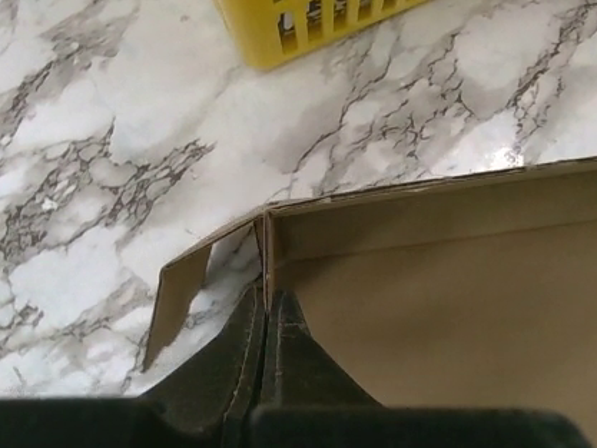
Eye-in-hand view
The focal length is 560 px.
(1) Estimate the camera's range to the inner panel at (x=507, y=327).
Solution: Its depth is about 273 millimeters.
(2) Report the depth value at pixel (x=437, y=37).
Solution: I'd estimate 316 millimeters.
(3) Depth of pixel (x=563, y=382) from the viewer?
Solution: Pixel (x=563, y=382) sits about 266 millimeters away.
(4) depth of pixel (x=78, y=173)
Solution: It's 299 millimeters away.
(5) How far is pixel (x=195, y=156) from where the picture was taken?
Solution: It's 300 millimeters away.
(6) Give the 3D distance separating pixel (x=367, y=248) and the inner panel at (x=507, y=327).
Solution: My estimate is 78 millimeters.
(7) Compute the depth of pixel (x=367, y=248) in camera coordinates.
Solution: Pixel (x=367, y=248) sits about 283 millimeters away.
